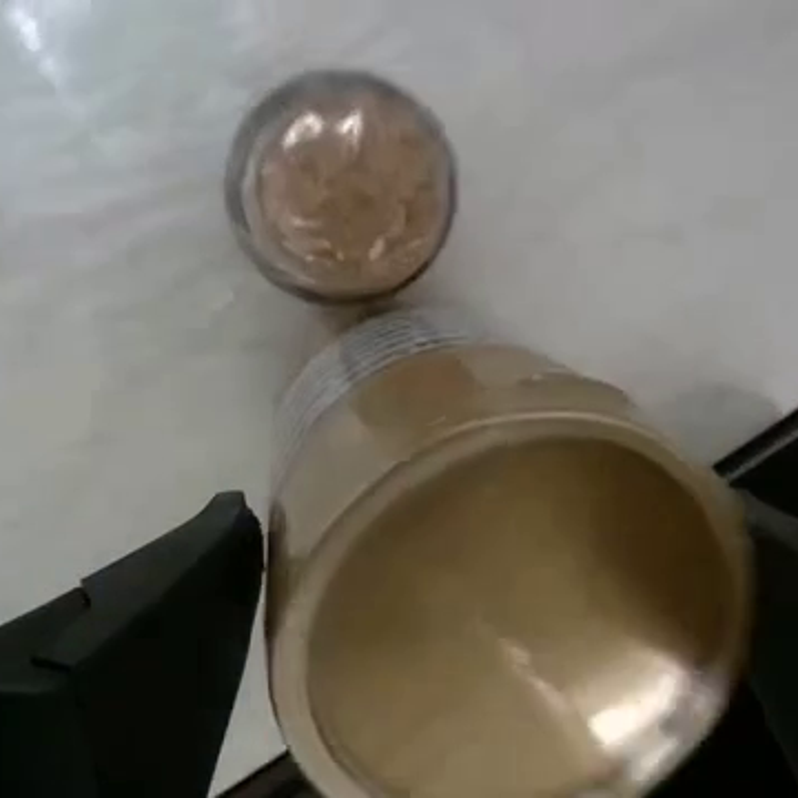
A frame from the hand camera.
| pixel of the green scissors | not in the image |
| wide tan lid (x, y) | (510,588) |
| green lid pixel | not in view |
